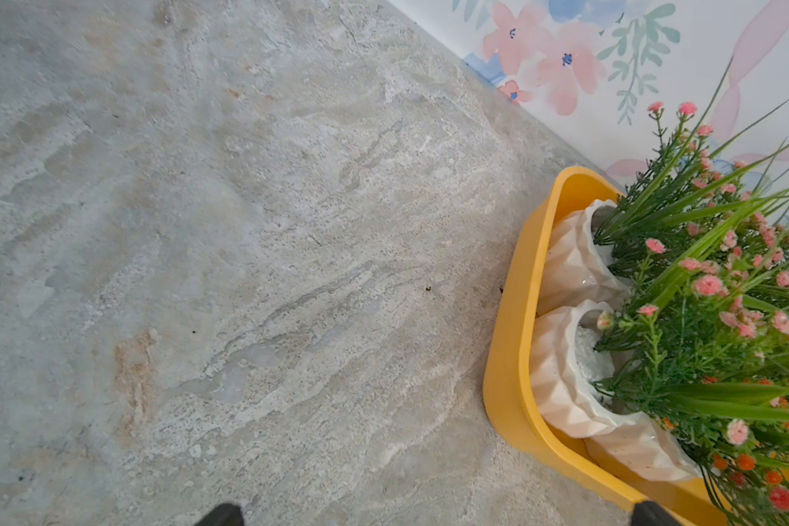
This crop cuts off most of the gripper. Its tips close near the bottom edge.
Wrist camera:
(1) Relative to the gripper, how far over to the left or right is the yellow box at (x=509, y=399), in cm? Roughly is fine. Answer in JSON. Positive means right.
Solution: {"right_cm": 5}
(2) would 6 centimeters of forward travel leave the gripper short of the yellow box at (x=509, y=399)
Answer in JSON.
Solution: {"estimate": true}
